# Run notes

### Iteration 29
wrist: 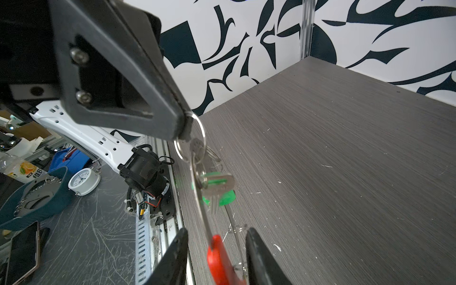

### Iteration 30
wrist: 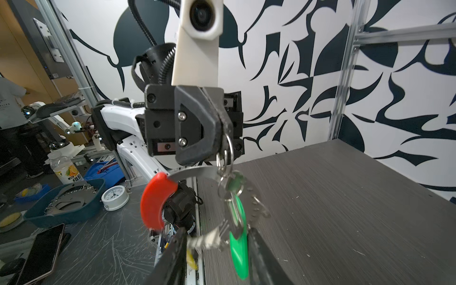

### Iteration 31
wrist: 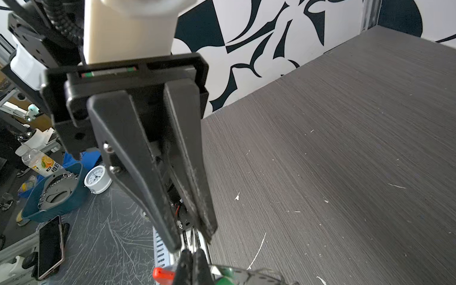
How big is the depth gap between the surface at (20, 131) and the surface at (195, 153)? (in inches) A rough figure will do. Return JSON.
{"estimate_in": 30}
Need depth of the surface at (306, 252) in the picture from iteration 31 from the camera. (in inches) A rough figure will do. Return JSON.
{"estimate_in": 15}
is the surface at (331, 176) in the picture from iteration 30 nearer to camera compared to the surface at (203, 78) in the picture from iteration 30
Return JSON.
{"estimate": false}
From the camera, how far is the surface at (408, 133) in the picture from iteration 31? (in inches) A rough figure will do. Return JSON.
{"estimate_in": 19}
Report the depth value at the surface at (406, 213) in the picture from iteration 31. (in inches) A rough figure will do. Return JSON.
{"estimate_in": 16}
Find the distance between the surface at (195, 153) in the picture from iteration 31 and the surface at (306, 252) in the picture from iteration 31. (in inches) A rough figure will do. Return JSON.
{"estimate_in": 15}
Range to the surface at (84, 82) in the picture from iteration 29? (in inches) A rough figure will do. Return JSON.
{"estimate_in": 4}
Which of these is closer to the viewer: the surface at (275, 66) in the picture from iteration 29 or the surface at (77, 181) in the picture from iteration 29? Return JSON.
{"estimate": "surface at (77, 181) in the picture from iteration 29"}
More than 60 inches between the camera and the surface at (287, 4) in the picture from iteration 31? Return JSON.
{"estimate": false}
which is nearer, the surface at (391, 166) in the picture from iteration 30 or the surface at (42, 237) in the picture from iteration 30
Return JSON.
{"estimate": "surface at (42, 237) in the picture from iteration 30"}
